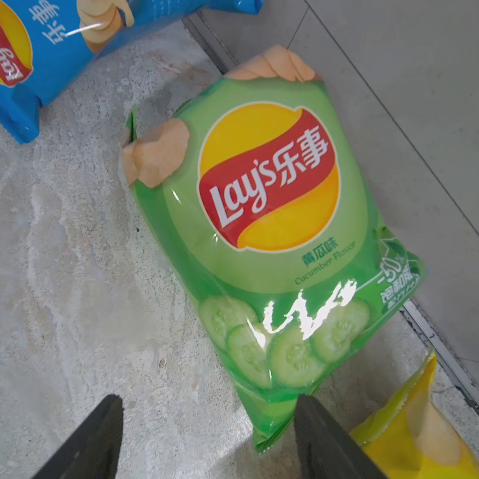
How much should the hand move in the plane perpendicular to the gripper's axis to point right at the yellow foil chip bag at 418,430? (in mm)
Right 125 mm; down 73 mm
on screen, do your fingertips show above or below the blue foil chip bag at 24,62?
Below
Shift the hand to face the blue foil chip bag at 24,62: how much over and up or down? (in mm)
Left 109 mm; up 111 mm
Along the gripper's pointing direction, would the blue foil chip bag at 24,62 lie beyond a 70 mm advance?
Yes
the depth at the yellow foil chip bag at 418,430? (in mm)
161 mm
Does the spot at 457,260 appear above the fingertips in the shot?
Yes
